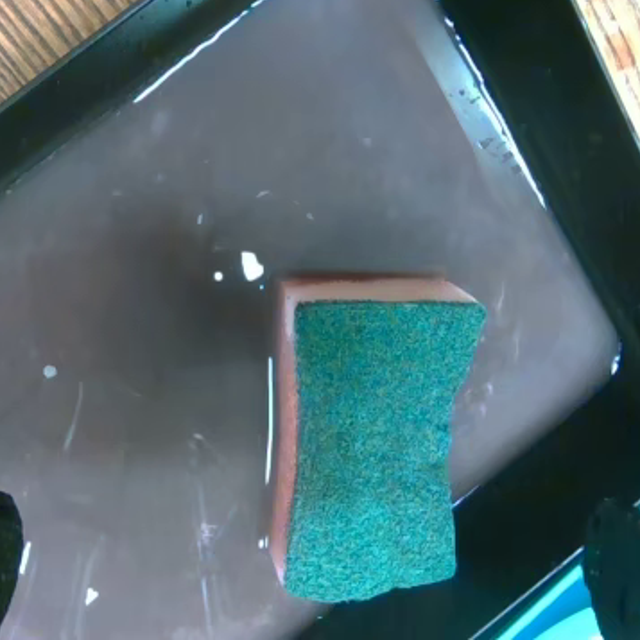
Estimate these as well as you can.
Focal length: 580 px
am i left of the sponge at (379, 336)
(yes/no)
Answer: yes
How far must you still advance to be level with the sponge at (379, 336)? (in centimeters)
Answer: Approximately 6.8 cm.
